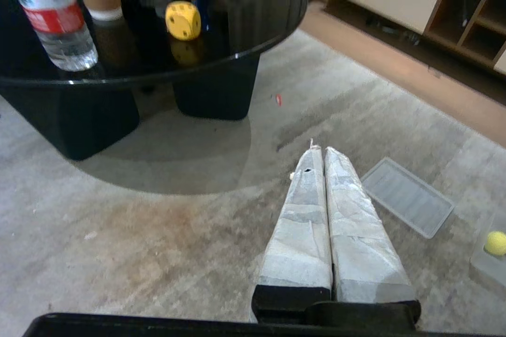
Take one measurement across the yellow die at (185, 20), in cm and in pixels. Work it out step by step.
Physical span: about 6.1 cm
Edge pixels: (166, 20), (200, 20)
Apparent span = 200 - 166 = 34 px
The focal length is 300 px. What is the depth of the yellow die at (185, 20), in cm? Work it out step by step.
Depth = focal length * physical span / apparent span = 300 * 6.1 / 34 = 53.8 cm
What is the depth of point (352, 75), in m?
1.39
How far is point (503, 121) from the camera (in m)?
1.30
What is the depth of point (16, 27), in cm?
54.2
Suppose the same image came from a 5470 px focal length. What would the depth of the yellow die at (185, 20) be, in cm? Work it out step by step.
Depth = focal length * physical span / apparent span = 5470 * 6.1 / 34 = 981.4 cm
